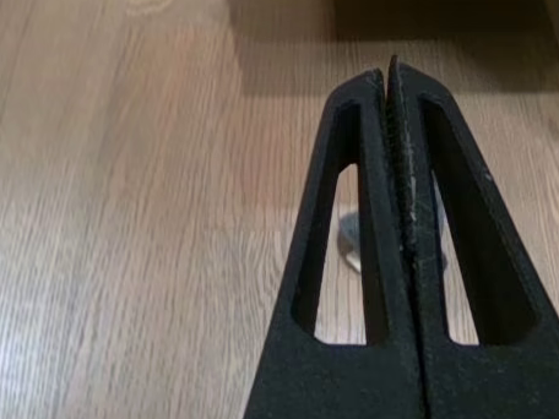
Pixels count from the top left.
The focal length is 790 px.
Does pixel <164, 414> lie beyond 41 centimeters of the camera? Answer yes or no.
yes
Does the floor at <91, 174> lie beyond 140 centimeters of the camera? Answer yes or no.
no
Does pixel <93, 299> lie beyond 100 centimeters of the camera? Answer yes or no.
no
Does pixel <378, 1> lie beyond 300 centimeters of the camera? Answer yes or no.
no
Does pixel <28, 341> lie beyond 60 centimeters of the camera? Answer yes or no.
yes
